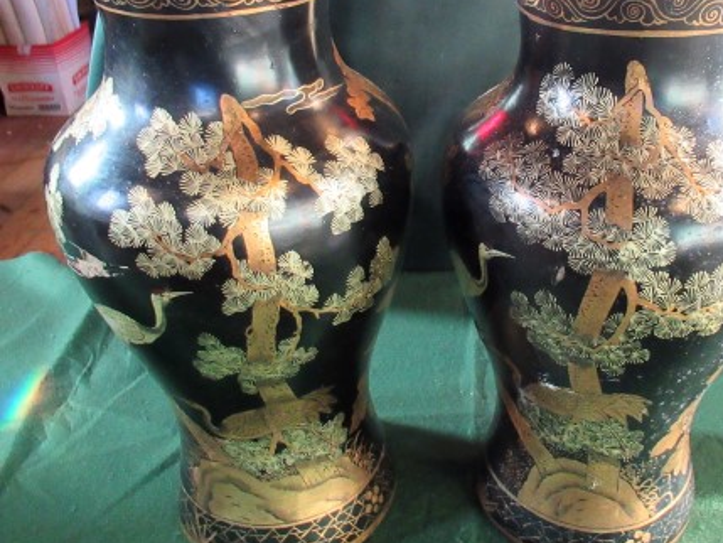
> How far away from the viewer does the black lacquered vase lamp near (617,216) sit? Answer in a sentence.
It's about 77.4 centimeters away.
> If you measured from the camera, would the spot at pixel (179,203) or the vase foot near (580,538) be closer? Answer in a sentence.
Pretty sure it's the spot at pixel (179,203).
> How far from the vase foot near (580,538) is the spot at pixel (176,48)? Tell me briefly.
Around 44.7 centimeters, point to point.
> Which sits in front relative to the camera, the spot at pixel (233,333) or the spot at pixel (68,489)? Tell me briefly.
Should be the spot at pixel (233,333).
